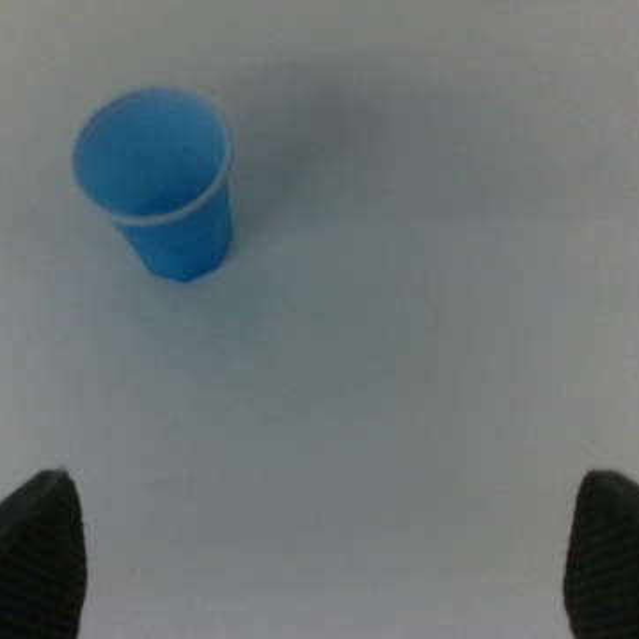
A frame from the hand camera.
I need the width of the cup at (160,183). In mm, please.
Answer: 85
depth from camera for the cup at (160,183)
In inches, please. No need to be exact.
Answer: 15
